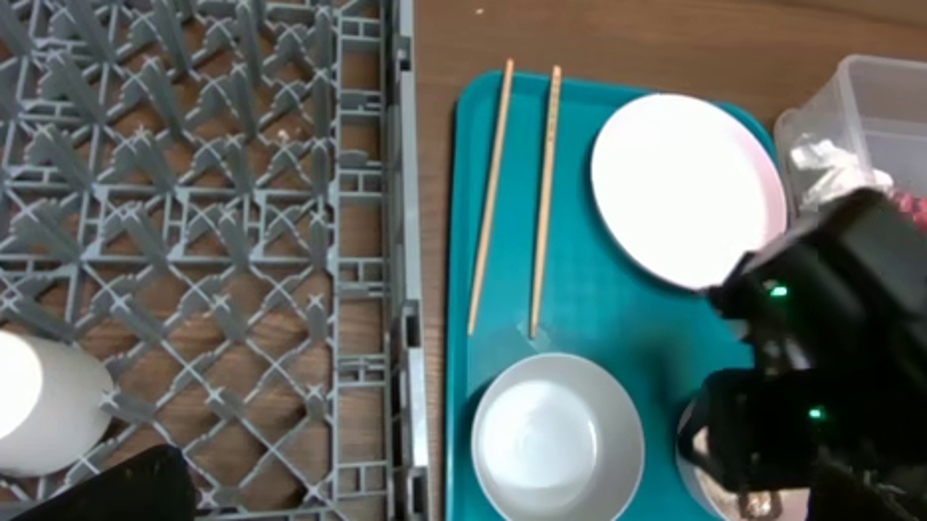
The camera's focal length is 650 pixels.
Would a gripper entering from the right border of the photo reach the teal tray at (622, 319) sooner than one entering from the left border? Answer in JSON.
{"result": "yes"}

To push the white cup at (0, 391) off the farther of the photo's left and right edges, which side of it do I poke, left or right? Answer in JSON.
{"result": "left"}

